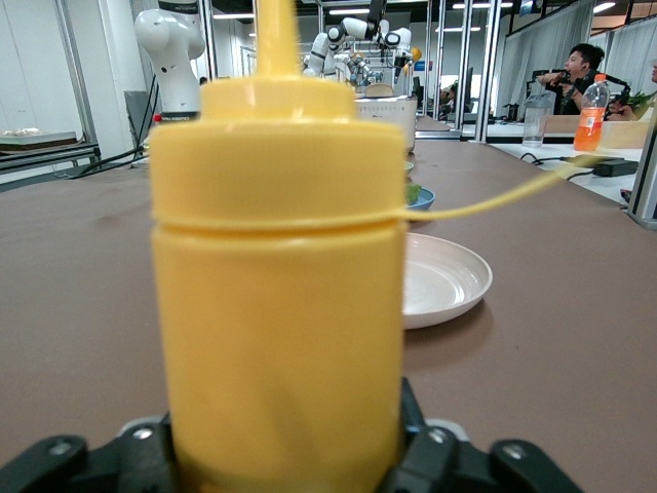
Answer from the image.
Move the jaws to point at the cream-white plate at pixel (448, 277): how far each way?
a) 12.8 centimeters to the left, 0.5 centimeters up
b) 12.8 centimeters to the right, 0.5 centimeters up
b)
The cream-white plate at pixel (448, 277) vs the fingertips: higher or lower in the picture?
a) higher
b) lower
a)
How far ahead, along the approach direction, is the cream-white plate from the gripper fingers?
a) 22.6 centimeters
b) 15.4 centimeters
a)
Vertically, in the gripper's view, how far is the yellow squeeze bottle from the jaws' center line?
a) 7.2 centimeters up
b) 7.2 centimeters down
a)
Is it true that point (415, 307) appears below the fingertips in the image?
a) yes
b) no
b)
